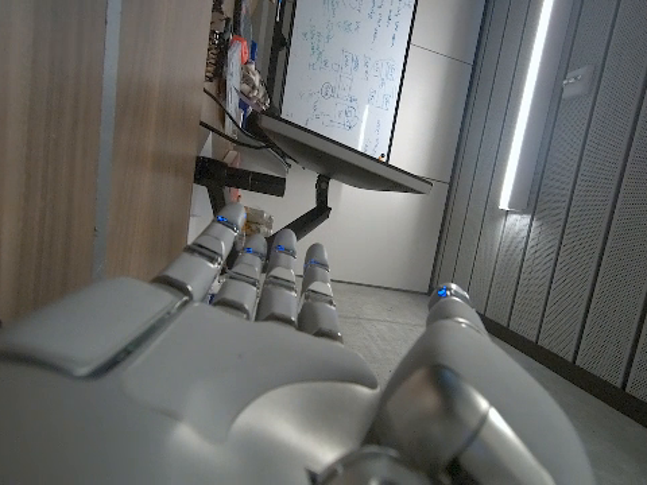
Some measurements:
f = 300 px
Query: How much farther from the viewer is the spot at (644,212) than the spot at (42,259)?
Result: approximately 0.94 m
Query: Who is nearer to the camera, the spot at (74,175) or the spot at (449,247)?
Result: the spot at (74,175)
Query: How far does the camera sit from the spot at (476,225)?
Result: approximately 2.06 m
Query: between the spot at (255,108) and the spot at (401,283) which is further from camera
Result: the spot at (401,283)
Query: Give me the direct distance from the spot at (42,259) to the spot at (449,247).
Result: approximately 2.46 m
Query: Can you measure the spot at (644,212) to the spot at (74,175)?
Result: approximately 1.72 m
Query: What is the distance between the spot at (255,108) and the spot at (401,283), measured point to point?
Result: approximately 1.69 m
